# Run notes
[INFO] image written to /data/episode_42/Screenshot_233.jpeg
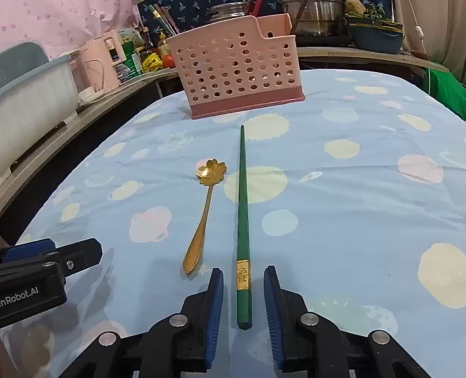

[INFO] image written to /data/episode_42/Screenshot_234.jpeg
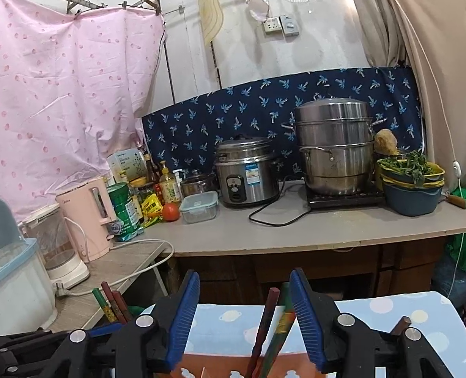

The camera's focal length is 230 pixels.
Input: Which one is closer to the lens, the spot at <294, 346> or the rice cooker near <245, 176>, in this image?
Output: The spot at <294, 346>.
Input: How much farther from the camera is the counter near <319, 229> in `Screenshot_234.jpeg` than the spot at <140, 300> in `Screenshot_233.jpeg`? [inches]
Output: 20.1 inches.
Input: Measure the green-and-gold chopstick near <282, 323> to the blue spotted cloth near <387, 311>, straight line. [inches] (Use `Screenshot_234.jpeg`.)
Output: 12.7 inches.
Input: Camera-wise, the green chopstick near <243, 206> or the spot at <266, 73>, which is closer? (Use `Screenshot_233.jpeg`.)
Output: The green chopstick near <243, 206>.
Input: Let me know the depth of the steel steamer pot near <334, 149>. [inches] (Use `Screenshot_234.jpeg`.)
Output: 27.2 inches.
